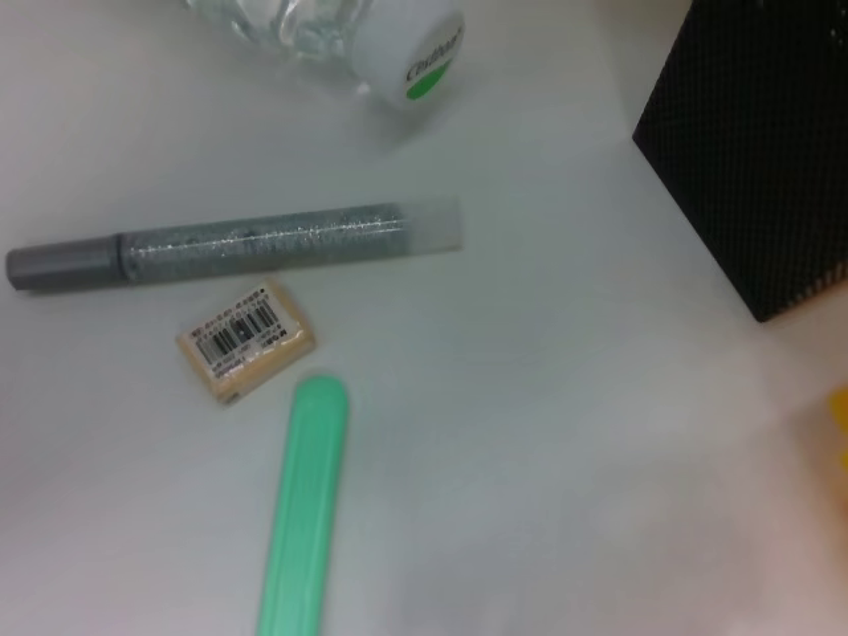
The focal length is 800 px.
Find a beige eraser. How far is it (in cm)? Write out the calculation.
Position in the image: (243, 345)
Edge pixels: (198, 374), (297, 308)
Span in pixels = sqrt((297 - 198)^2 + (374 - 308)^2) = 119 px
Actual span: about 3.2 cm
Distance from the camera = focal length * actual span / span in pixels = 800 * 3.2 / 119 = 21.5 cm
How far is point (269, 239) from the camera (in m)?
0.232
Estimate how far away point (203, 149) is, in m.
0.253
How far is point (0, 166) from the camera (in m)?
0.251
